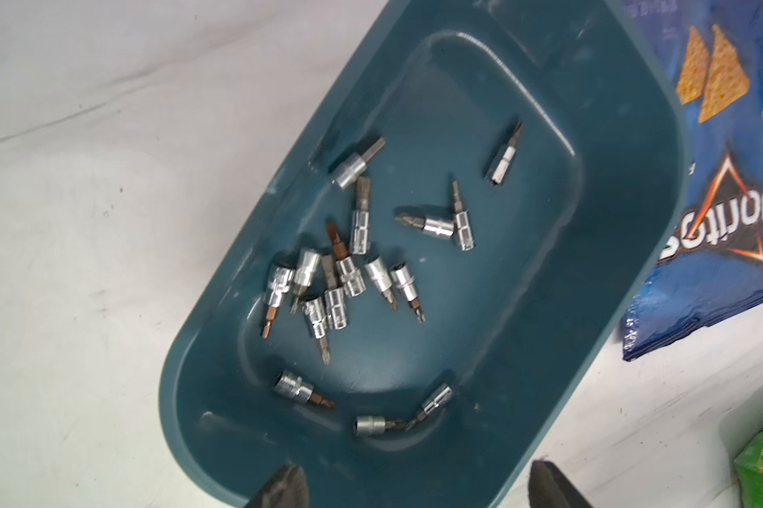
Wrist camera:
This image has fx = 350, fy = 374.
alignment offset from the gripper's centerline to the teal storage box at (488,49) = right 47 millimeters, then up 107 millimeters
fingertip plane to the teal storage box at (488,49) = 157 millimeters
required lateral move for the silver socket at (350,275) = left
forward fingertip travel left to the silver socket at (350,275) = 106 millimeters
